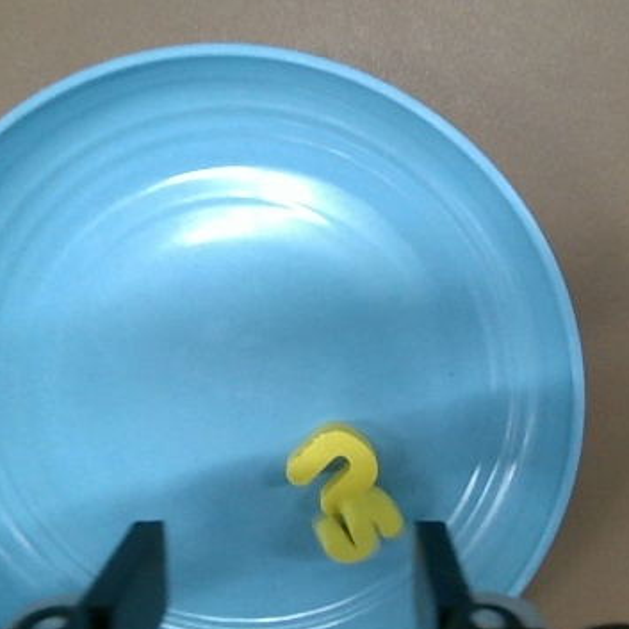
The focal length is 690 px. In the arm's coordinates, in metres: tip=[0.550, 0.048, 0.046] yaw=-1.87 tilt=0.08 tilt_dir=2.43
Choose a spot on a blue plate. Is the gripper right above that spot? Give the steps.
Blue plate: at (212, 250)
Spot straight below the gripper: (302, 476)
Offset right in the image ≈ -0.026 m
Offset up in the image ≈ 0.067 m
Image right, in the arm's axes = (cos(yaw), sin(yaw)) = (cos(-1.87), sin(-1.87)) = (-0.295, -0.956)
Image up, in the arm's axes = (-sin(yaw), cos(yaw)) = (0.956, -0.295)
Move = offset right × image right + offset up × image up = -0.026 × (-0.295, -0.956) + 0.067 × (0.956, -0.295) = (0.072, 0.005) m
New position = tip + move = (0.550, 0.048) + (0.072, 0.005) = (0.622, 0.053) m
Length of the move = √(0.072² + 0.005²) = 0.072 m
Lined up (within 0.02 m)? 0.072 ≥ 0.02, so no
